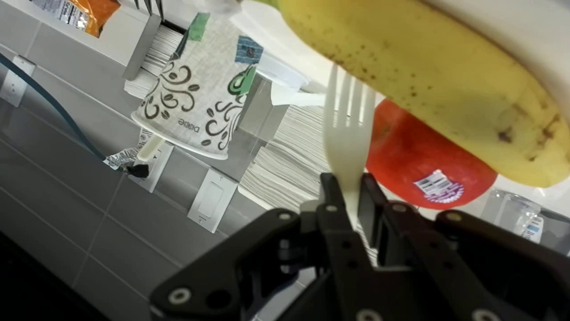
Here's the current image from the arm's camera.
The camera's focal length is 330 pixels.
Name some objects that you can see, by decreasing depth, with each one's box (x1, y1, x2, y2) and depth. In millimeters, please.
1. white wall outlet: [0, 56, 36, 107]; 833 mm
2. white wall outlet: [129, 142, 174, 193]; 705 mm
3. white light switch: [198, 182, 224, 218]; 666 mm
4. white wall outlet: [187, 168, 238, 233]; 662 mm
5. white paper napkin stack: [124, 25, 183, 99]; 516 mm
6. white paper napkin stack: [238, 105, 330, 212]; 503 mm
7. clear plastic bottle: [481, 189, 542, 235]; 460 mm
8. patterned paper cup: [131, 13, 263, 160]; 258 mm
9. yellow banana: [258, 0, 570, 187]; 127 mm

